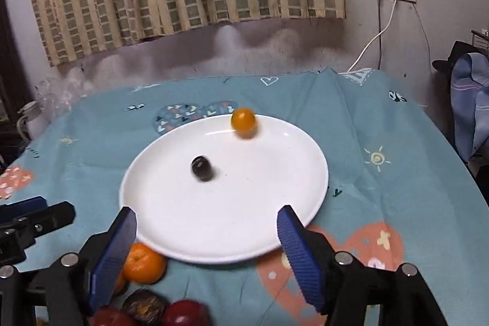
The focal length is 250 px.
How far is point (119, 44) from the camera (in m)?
0.949
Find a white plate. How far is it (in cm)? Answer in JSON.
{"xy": [250, 217], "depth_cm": 26.5}
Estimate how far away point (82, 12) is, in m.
0.963
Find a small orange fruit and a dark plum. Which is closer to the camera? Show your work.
Small orange fruit: at (243, 123), depth ≈ 35.9 cm
Dark plum: at (202, 167), depth ≈ 31.6 cm
Depths: 31.6 < 35.9
Closer: dark plum
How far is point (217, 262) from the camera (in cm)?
19.5
